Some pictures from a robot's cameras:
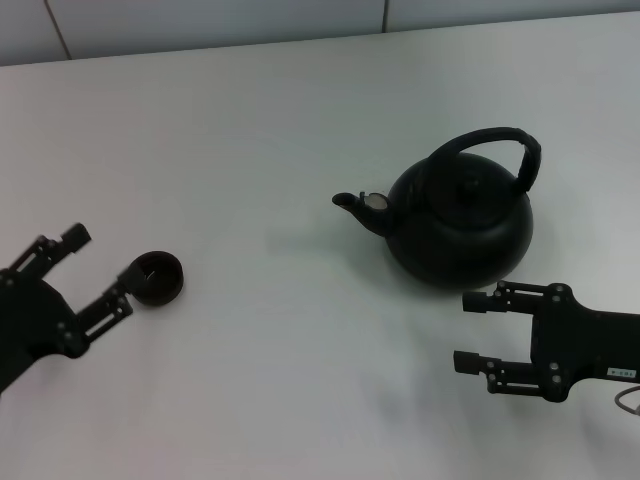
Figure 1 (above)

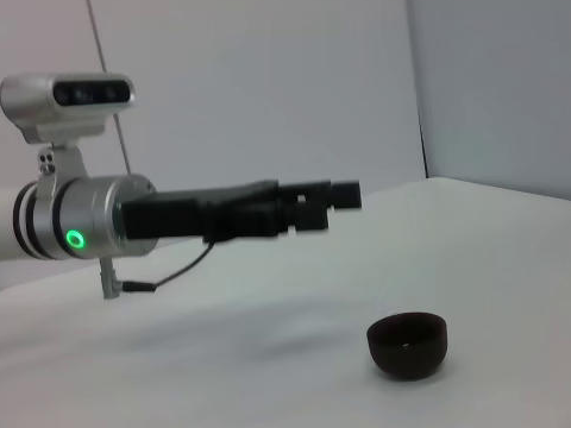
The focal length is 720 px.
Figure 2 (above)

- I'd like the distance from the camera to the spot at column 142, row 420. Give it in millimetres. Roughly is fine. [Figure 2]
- The camera is 460 millimeters from the spot at column 142, row 420.
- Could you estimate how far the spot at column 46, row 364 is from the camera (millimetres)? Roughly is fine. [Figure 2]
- It's about 580 millimeters away.
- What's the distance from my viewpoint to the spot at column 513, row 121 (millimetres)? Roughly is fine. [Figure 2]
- It's 830 millimeters away.
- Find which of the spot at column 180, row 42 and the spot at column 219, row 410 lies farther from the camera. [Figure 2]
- Farther: the spot at column 180, row 42
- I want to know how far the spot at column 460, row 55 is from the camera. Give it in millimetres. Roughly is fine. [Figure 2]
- The spot at column 460, row 55 sits about 878 millimeters away.
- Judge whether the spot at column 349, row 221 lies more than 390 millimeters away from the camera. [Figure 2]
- Yes.
